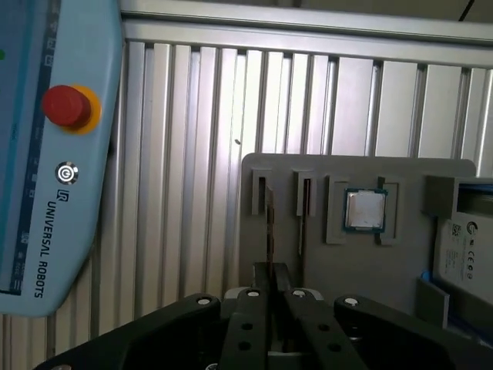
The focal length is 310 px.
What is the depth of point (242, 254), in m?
0.269
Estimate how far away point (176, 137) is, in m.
0.266
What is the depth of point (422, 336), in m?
0.089
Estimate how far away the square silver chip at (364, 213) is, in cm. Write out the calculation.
Real size ≈ 3.4 cm
Opposite edges: (364, 230), (366, 189)
Size in the image = √((366 - 364)² + (230 - 189)²) = 41 px
Distance = focal length · real size / size in the image = 310 · 3.4 / 41 = 25.7 cm
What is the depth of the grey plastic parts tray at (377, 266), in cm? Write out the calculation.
Real size ≈ 17.1 cm
Opposite edges: (240, 230), (433, 236)
Size in the image = √((433 - 240)² + (236 - 230)²) = 193 px
Distance = focal length · real size / size in the image = 310 · 17.1 / 193 = 27.5 cm
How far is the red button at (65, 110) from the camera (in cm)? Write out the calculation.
Real size ≈ 2.8 cm
Opposite edges: (64, 126), (68, 86)
Size in the image = √((68 - 64)² + (126 - 86)²) = 40 px
Distance = focal length · real size / size in the image = 310 · 2.8 / 40 = 21.7 cm
